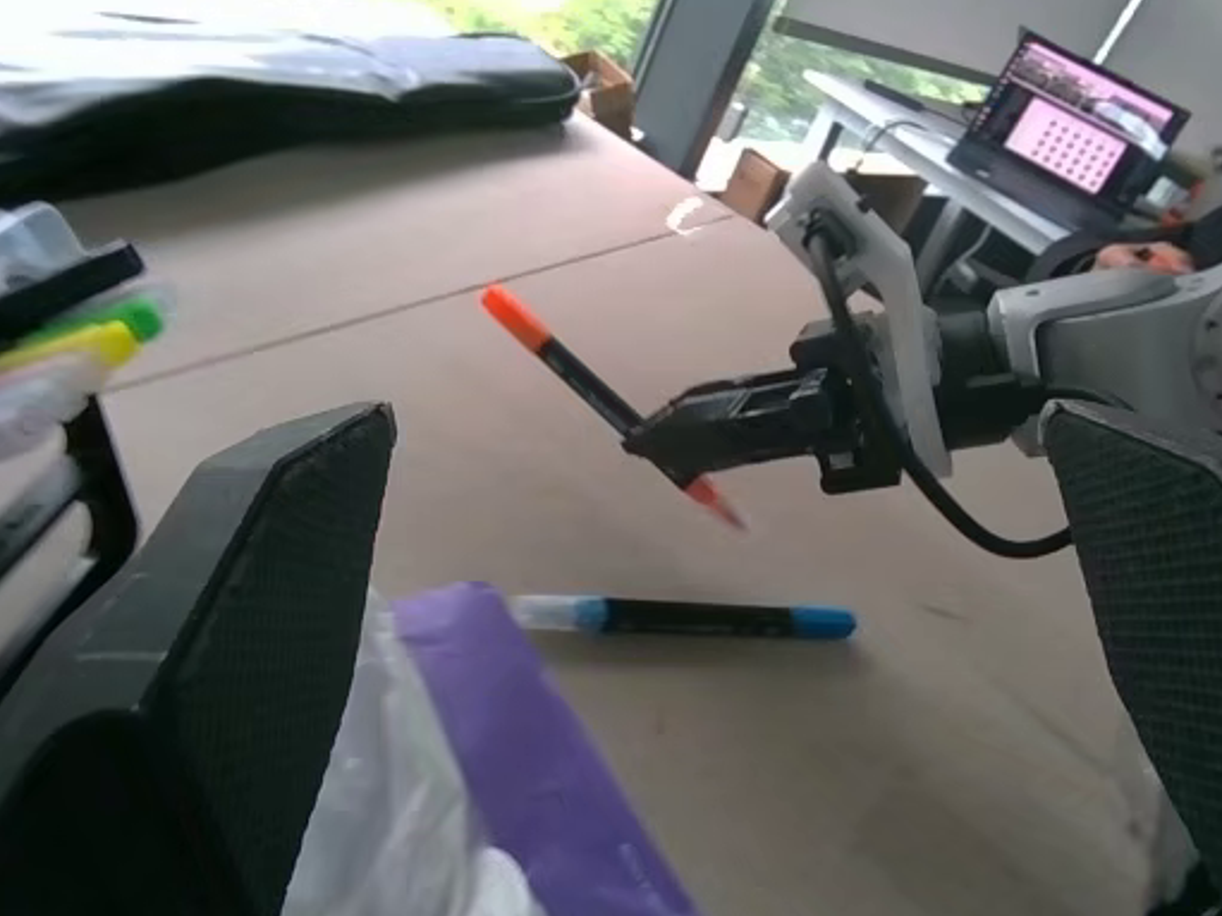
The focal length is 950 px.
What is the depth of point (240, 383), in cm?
35.9
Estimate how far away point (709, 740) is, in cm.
29.4
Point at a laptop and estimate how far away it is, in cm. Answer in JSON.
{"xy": [1070, 139], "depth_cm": 158.5}
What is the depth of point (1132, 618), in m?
0.083
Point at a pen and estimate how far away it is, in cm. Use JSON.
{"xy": [570, 364], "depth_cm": 37.0}
